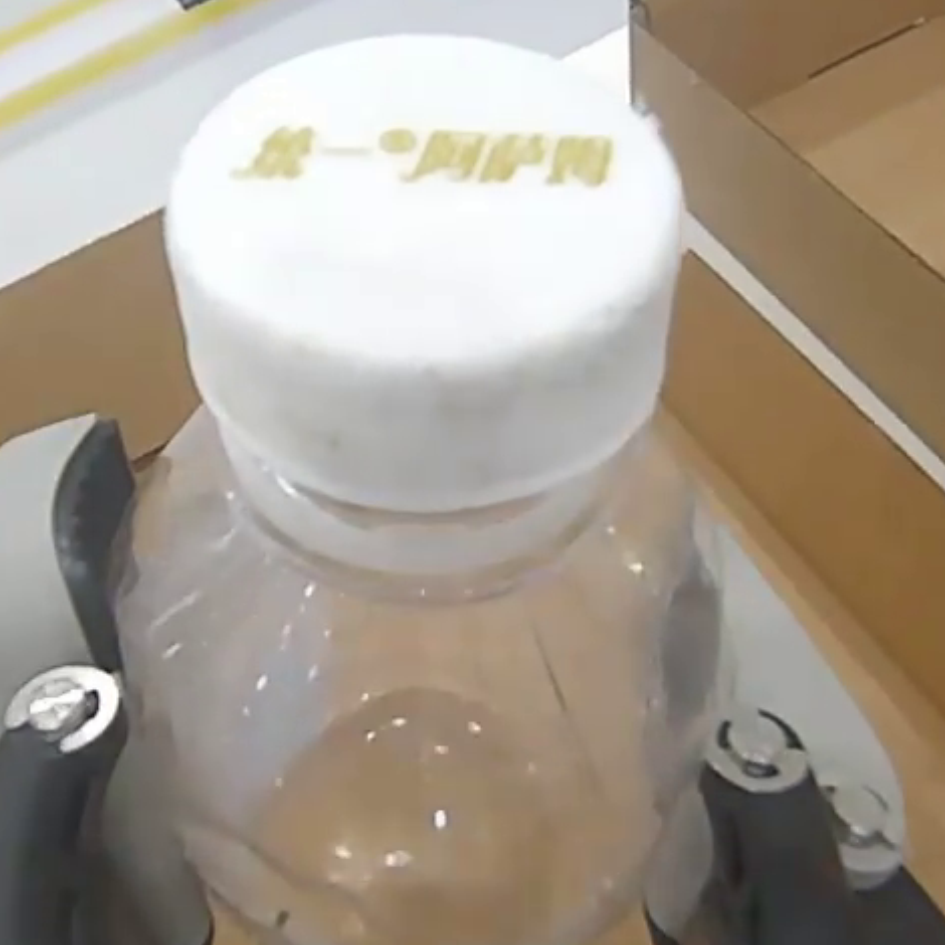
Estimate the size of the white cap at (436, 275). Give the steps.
Physical size: about 3.5 cm
Opposite edges: (173, 275), (674, 275)
Size in the image = 674 - 173 = 501 px
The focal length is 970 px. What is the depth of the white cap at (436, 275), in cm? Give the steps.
Depth = focal length * physical size / size in the image = 970 * 3.5 / 501 = 6.8 cm
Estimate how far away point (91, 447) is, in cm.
12.0
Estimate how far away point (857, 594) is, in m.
0.247
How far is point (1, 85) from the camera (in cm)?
202.9
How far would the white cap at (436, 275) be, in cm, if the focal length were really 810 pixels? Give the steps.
Depth = focal length * physical size / size in the image = 810 * 3.5 / 501 = 5.7 cm
